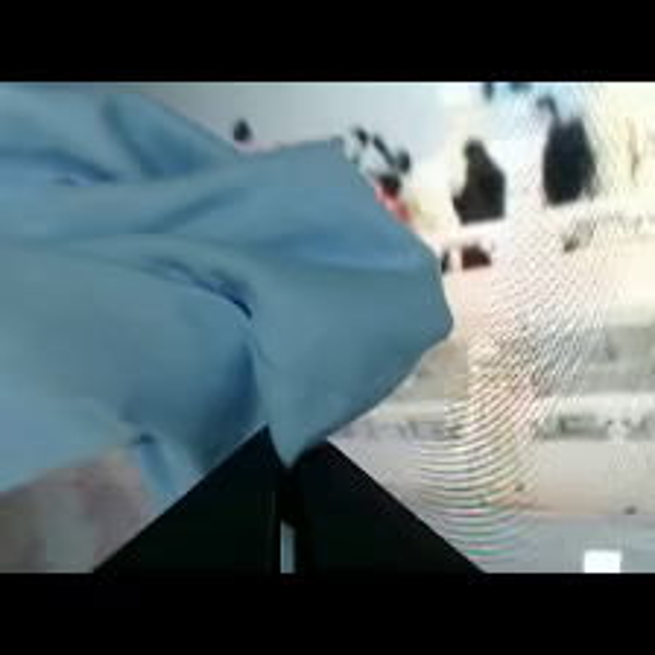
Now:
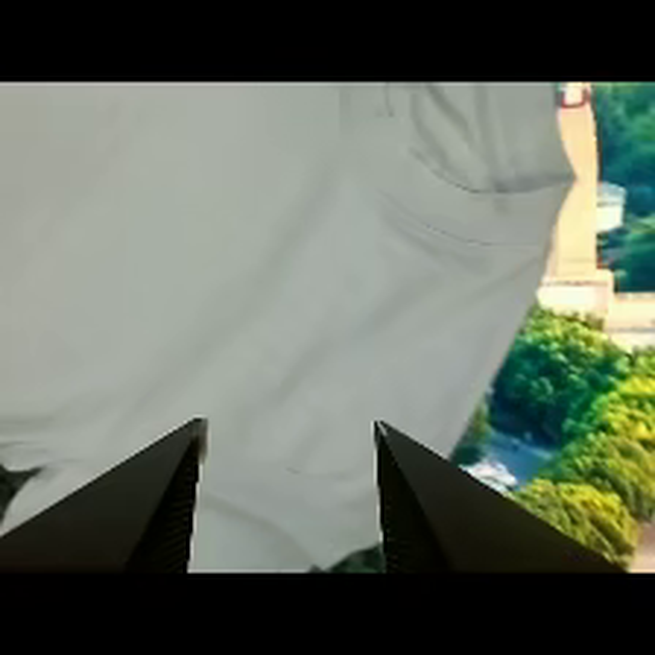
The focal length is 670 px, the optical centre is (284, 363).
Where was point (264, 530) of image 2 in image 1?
out of view
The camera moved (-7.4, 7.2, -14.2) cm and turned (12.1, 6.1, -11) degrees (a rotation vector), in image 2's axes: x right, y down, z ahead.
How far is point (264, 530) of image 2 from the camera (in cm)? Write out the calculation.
In image 1: out of view, so can't triangulate
Depth ~ 37.5 cm
